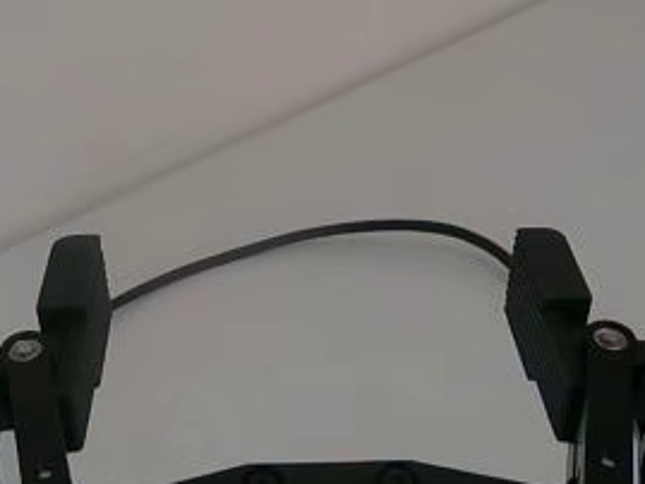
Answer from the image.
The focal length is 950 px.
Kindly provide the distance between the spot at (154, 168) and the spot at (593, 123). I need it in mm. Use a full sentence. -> In the real scene, the spot at (154, 168) and the spot at (593, 123) are separated by 223 millimetres, point to point.
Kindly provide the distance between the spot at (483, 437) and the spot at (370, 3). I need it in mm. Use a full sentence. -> In the real scene, the spot at (483, 437) and the spot at (370, 3) are separated by 295 millimetres, point to point.
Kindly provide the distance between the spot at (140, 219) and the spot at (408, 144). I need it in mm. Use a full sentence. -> In the real scene, the spot at (140, 219) and the spot at (408, 144) are separated by 136 millimetres, point to point.
